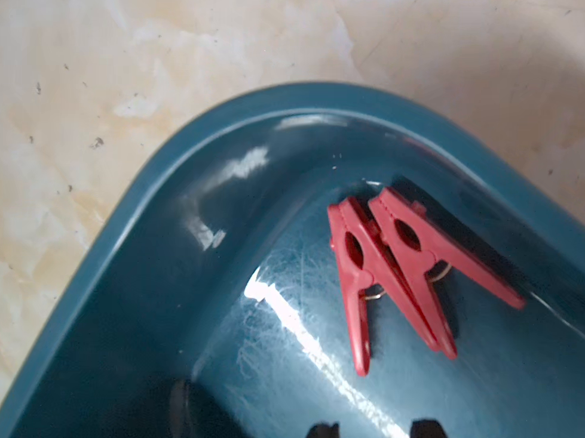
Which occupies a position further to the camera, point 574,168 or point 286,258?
point 286,258

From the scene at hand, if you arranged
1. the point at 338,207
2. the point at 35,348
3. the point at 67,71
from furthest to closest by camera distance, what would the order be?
the point at 67,71 > the point at 338,207 > the point at 35,348

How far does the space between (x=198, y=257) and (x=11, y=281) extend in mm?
115

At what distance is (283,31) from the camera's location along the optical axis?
145 mm

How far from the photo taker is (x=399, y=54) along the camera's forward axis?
0.433 feet

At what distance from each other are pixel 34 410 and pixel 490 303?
0.132 m

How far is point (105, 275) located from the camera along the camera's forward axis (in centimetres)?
10.0

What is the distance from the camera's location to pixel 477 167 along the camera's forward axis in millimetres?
66

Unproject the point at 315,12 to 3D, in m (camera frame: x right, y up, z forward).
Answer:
(0.009, 0.067, 0.141)

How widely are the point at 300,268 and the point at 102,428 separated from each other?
77 millimetres

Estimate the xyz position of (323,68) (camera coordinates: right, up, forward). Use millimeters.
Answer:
(12, 49, 142)

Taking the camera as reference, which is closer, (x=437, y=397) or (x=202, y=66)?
(x=437, y=397)

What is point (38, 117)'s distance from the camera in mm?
184

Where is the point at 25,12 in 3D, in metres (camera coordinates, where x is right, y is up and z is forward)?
(-0.101, 0.075, 0.181)

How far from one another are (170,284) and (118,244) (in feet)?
0.103

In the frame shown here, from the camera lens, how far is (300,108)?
0.078 meters

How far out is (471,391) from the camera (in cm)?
13.1

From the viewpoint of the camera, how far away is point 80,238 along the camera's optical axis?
0.182 metres

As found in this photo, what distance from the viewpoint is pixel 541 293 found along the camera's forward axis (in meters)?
0.120

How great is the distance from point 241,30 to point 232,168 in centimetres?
7.2

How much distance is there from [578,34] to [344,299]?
110 millimetres

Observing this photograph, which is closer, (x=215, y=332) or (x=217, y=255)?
(x=217, y=255)

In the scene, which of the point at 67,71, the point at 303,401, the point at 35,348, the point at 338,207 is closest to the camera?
the point at 35,348
